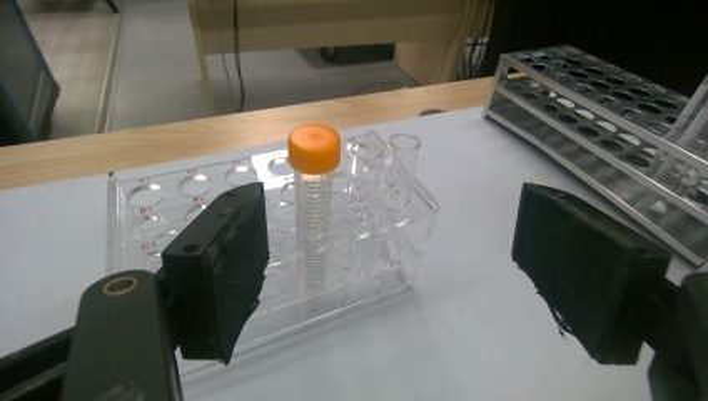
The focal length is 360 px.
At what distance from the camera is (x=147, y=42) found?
7.369 feet

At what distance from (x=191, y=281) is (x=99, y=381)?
0.022m

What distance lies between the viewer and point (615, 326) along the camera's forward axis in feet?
0.232

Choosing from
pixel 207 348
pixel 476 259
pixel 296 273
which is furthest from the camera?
pixel 476 259

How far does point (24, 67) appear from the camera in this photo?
1288 mm

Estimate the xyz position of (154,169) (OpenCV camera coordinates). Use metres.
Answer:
(-0.170, -0.026, 0.307)

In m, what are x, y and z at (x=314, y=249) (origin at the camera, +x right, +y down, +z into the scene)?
(-0.018, 0.023, 0.170)

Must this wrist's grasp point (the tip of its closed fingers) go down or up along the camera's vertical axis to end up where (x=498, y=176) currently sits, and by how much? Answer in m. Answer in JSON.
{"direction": "up", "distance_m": 0.025}

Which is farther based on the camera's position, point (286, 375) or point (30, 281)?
point (30, 281)

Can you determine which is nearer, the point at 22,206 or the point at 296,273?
the point at 296,273

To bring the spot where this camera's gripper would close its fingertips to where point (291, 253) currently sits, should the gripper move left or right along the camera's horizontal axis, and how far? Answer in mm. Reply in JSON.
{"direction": "left", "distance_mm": 38}

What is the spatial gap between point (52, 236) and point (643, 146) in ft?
1.516

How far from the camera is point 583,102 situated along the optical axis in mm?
307

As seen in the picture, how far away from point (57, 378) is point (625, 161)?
1.187 feet

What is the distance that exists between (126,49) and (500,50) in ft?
6.879

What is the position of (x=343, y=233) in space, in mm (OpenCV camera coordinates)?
(-5, 16, 175)

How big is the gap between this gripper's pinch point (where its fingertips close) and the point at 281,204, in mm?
88

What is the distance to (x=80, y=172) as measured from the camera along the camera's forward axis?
0.325 metres

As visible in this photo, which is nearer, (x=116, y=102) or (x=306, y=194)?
(x=306, y=194)

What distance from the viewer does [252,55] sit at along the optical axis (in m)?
2.212

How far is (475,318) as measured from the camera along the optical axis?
226 millimetres

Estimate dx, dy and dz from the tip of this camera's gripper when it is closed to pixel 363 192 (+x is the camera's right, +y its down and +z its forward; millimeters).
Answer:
(-5, -6, 86)

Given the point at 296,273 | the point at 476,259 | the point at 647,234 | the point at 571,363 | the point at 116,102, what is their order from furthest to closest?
the point at 116,102 → the point at 647,234 → the point at 476,259 → the point at 571,363 → the point at 296,273

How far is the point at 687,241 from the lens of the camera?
0.877 feet

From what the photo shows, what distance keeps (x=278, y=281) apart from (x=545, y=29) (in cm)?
138.5

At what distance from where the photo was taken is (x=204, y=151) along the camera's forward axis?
36.3 centimetres

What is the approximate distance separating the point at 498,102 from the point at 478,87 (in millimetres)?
137
